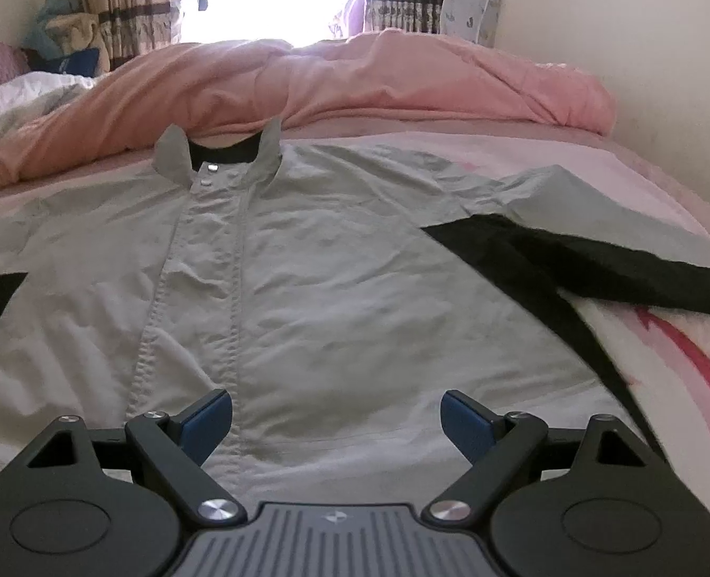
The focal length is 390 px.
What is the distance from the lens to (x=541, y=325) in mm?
232

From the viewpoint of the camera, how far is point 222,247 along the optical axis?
0.289 m

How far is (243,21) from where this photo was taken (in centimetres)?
242.0

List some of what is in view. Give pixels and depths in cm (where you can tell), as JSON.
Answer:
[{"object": "pink patterned sheet", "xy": [676, 371]}, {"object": "pink duvet", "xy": [386, 74], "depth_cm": 67.8}, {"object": "grey jacket", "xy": [323, 276], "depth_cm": 26.3}]

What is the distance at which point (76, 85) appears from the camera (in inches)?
24.97

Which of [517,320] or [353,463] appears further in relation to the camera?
[517,320]

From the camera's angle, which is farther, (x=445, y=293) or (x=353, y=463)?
(x=445, y=293)

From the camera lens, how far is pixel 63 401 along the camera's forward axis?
6.64 inches

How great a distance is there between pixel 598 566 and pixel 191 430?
0.098 metres

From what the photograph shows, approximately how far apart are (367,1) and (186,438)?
8.156 ft

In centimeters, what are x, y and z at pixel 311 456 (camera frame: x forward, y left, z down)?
(16.1, 1.9, 7.4)

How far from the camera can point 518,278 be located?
26.2 cm

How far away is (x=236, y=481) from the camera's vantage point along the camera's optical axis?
14.6 centimetres

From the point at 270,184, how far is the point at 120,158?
0.384 m

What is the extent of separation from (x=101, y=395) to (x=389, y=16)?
243.8 cm

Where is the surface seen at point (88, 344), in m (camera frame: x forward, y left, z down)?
(0.206, 0.169, 0.034)

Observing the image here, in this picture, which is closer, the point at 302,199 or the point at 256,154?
the point at 302,199

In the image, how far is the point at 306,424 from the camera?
0.574ft
